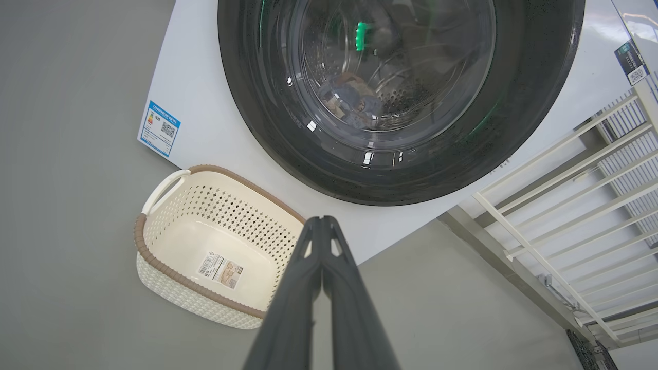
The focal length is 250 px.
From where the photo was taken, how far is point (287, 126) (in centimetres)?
40.5

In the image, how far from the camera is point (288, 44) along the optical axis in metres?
0.37

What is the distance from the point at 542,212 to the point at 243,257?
4.727ft

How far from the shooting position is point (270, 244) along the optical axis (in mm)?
540

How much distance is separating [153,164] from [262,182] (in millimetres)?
244

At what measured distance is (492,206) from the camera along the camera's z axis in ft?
4.48

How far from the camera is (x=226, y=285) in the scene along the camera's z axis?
46.6 cm

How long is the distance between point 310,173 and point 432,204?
236 mm

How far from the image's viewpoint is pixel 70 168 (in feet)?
1.40

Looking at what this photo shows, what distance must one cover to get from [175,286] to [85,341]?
5.58 inches

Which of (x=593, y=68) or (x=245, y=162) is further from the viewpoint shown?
(x=245, y=162)

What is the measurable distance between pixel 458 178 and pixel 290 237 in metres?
0.33

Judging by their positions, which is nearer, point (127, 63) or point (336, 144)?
point (336, 144)

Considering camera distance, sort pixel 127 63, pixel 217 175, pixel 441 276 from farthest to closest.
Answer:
1. pixel 441 276
2. pixel 127 63
3. pixel 217 175

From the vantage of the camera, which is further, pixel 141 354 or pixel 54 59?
pixel 54 59

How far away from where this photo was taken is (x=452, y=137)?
37.7 cm

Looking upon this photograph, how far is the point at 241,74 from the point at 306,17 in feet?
0.40

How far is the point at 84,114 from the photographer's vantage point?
497 mm

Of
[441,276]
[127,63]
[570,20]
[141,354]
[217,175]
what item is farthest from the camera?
[441,276]

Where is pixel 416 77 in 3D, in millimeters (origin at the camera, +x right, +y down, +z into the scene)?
(143, -163, 401)

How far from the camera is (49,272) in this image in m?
0.33

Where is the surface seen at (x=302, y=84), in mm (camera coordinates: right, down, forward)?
(-41, -154, 410)

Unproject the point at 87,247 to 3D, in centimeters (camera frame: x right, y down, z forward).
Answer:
(-37.4, 10.8, 37.7)
